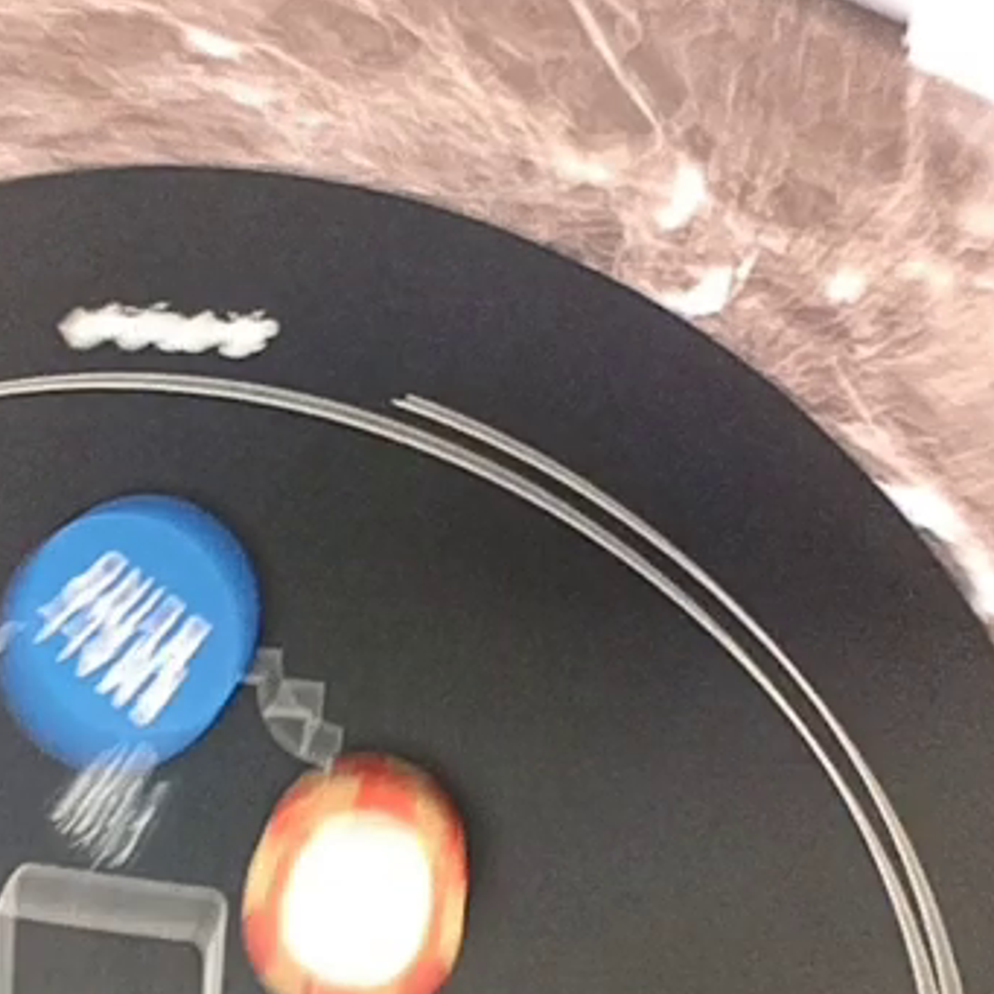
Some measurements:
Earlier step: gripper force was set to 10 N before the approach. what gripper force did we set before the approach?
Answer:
It was set to 10 N.
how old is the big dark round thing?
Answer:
Can't tell its age from a photo.
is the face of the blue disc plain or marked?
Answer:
marked with white strokes
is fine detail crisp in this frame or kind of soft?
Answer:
It's soft, with fine detail smeared and no readable text.
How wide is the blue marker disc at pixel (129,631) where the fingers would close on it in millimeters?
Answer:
58 mm
